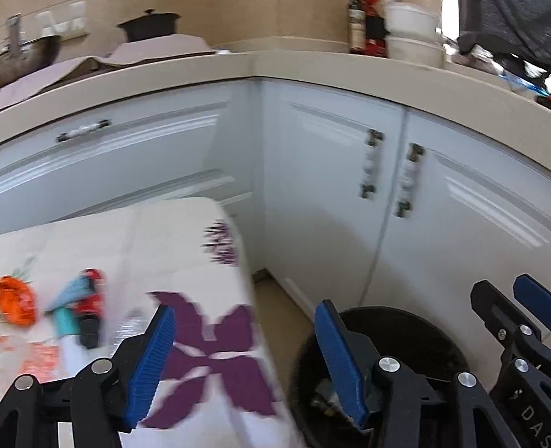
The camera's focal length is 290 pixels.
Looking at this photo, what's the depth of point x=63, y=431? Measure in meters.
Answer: Around 0.106 meters.
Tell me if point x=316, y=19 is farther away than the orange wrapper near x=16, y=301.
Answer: Yes.
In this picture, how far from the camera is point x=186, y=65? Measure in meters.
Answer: Around 0.506 meters.
